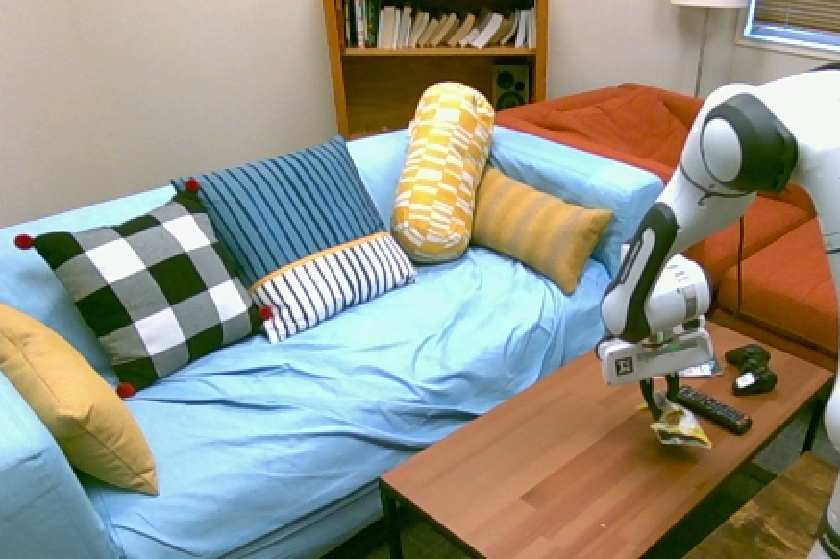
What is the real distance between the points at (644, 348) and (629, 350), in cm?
2.7
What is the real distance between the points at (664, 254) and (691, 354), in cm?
33.8
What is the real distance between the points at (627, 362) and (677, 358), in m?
0.089
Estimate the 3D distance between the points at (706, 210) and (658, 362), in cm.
39.0
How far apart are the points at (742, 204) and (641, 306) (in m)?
0.207
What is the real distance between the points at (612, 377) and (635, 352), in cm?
5.9
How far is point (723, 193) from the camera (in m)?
0.967
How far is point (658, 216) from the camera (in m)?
1.024
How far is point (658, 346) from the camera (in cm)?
130.7
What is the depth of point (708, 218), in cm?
99.7
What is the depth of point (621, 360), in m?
1.325
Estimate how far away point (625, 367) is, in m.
1.330
